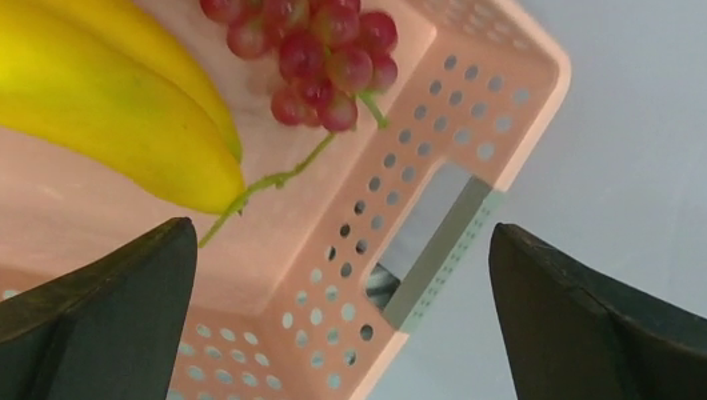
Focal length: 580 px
The distance from the camera to the spot at x=394, y=368 exceeds that to the spot at x=260, y=372 by 0.095 m.
The 3D distance between the spot at x=232, y=367 and the spot at x=260, y=372 comes to 0.016 m.
The 3D distance between the spot at x=394, y=368 and the yellow banana at x=19, y=56 comes to 0.300 m.
Measured from the camera, the yellow banana at x=19, y=56 is 0.149 m away.
Looking through the camera, the spot at x=60, y=22 is about 0.164 m away.
Given the spot at x=207, y=200 and the spot at x=232, y=367, the farther one from the lens is the spot at x=232, y=367.
Ranking the spot at x=164, y=104 and the spot at x=210, y=352 by depth, the farther comes out as the spot at x=210, y=352.
